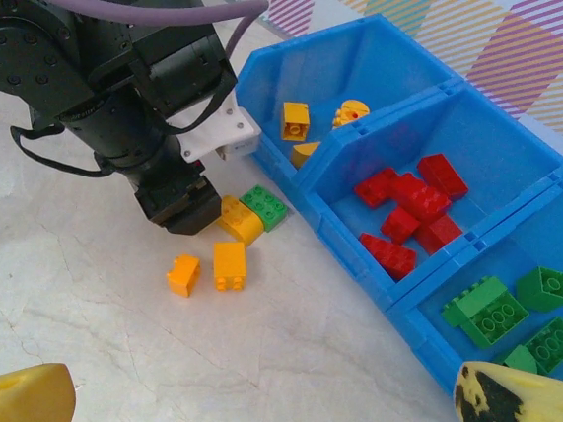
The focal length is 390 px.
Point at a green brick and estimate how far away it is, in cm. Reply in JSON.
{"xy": [544, 291], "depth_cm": 40.4}
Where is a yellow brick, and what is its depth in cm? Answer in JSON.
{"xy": [229, 258], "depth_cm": 38.9}
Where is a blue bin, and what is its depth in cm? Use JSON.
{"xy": [537, 236], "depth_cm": 44.2}
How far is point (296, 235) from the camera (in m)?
0.45
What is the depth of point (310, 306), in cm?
40.6
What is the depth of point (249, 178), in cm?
48.5
